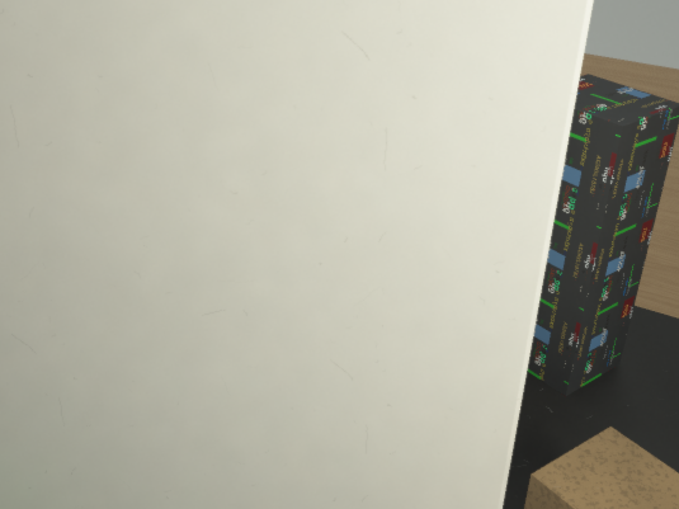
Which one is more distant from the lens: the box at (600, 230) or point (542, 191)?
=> Given the box at (600, 230) and point (542, 191), the farther one from the lens is the box at (600, 230).
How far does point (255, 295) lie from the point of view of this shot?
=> Along the camera's viewing axis, point (255, 295) is 28.7 centimeters out.
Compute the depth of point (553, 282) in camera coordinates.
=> Relative to the camera, point (553, 282) sits at a depth of 61.4 centimeters.
